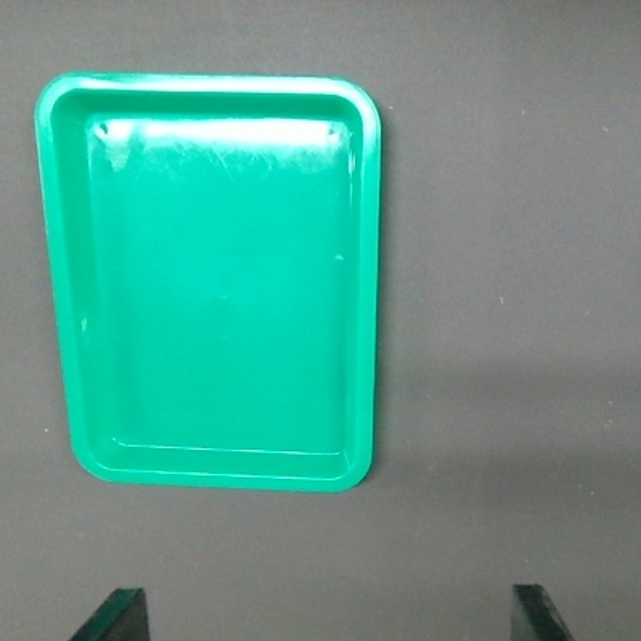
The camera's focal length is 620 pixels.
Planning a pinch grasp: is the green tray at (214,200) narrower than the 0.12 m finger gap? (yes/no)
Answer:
no
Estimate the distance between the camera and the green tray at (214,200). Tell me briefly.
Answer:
About 0.505 m.
